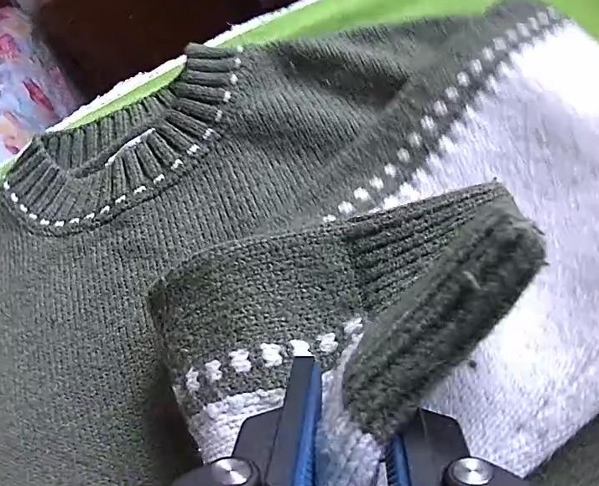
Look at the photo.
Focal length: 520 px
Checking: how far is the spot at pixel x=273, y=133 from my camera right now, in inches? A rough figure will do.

Roughly 9 in.

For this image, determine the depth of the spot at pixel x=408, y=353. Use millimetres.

Roughly 91 mm.

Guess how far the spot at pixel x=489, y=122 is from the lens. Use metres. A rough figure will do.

Roughly 0.18 m.

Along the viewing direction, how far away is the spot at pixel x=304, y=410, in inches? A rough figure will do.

Roughly 4 in.

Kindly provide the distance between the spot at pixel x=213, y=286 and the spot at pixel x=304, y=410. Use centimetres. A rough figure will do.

Roughly 5 cm.

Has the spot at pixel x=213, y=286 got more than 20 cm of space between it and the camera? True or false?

False.

